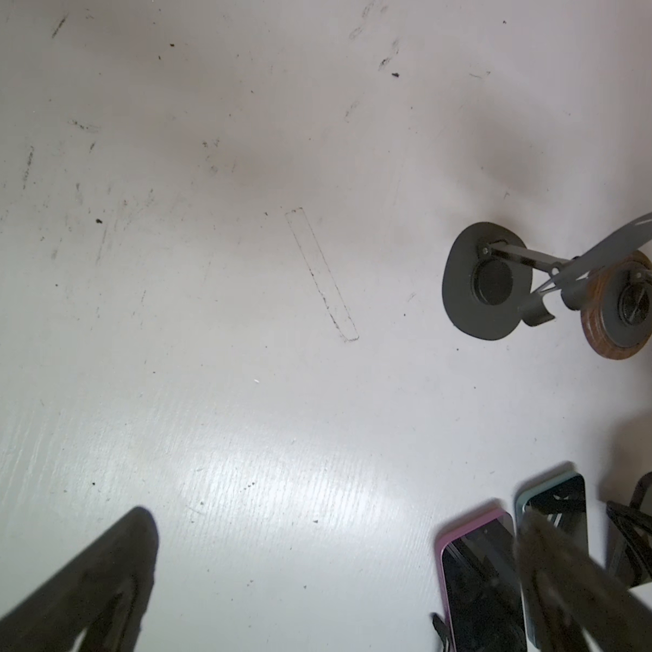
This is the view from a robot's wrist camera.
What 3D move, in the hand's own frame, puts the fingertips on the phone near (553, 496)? right 18.7 cm, then down 17.6 cm, then forward 15.3 cm
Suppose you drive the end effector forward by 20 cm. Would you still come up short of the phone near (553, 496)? no
